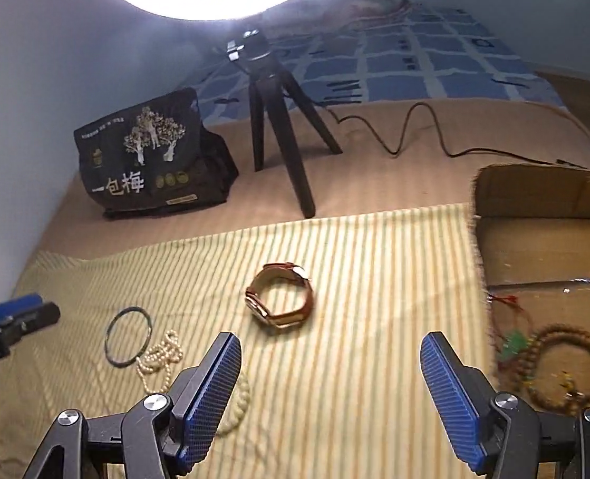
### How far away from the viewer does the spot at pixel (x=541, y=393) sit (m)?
0.161 m

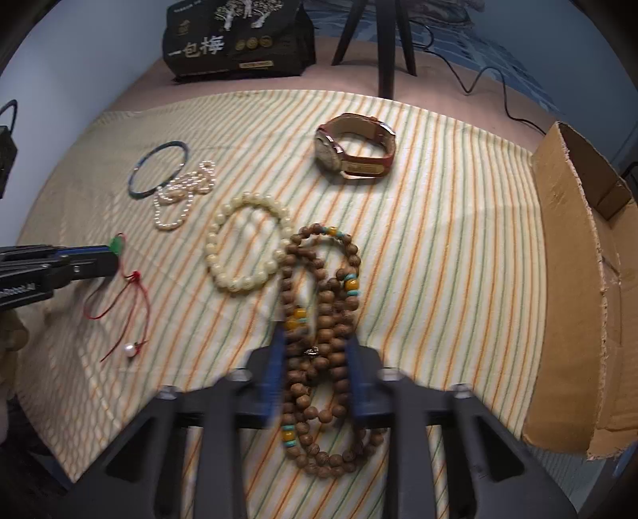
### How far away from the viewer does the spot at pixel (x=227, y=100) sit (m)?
0.217 m

